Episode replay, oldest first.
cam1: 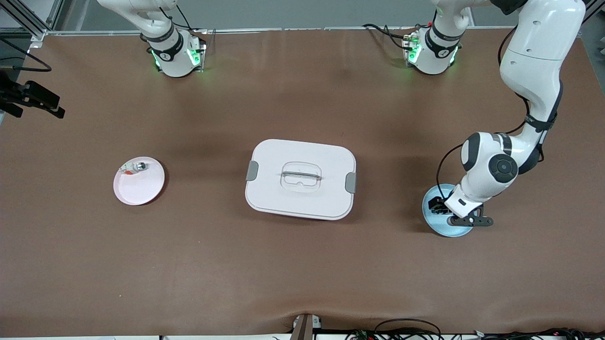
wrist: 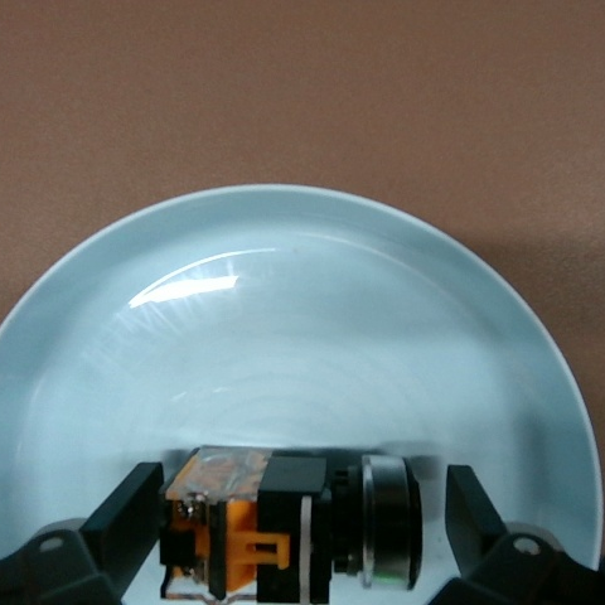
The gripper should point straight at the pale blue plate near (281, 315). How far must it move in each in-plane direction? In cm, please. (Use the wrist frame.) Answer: 1 left, 6 up
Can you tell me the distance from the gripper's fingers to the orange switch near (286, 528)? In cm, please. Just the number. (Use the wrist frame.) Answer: 4
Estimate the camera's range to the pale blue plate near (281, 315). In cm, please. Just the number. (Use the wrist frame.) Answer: 15
